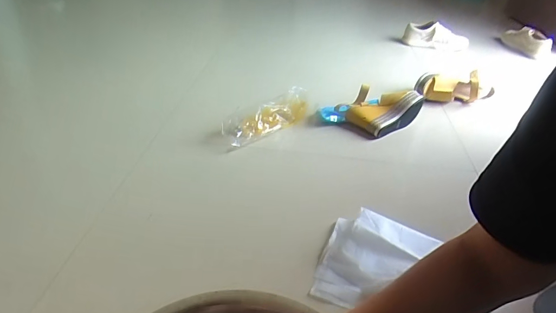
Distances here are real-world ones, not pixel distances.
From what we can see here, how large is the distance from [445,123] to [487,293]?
939mm

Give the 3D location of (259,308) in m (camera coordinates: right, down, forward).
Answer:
(-0.023, 0.195, 0.492)

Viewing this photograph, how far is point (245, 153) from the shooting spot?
1.02 meters

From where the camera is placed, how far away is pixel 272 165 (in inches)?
41.09

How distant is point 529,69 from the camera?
5.445 feet

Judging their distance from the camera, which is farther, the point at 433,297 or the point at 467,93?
the point at 467,93

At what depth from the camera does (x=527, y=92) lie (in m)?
1.50

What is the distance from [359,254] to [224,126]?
0.51 metres

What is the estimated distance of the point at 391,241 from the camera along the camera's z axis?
71.2 centimetres

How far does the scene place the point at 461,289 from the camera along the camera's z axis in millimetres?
373

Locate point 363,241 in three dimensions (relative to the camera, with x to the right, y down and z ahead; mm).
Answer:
(158, 157, 708)

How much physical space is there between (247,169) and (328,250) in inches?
16.21

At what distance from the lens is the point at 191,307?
480 mm

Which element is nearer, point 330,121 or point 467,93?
point 330,121

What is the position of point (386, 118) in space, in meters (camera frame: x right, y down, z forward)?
(0.306, -0.106, 1.085)

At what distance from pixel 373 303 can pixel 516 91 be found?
154.2 cm

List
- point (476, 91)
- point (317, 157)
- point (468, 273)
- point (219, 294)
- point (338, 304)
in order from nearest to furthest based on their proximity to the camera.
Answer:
point (468, 273) < point (219, 294) < point (338, 304) < point (317, 157) < point (476, 91)

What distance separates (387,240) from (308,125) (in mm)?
509

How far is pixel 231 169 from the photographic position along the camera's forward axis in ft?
3.44

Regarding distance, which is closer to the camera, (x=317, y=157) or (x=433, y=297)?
(x=433, y=297)

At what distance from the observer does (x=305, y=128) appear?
3.717ft

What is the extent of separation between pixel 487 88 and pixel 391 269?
0.90 metres

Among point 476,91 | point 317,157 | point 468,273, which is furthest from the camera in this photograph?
point 476,91
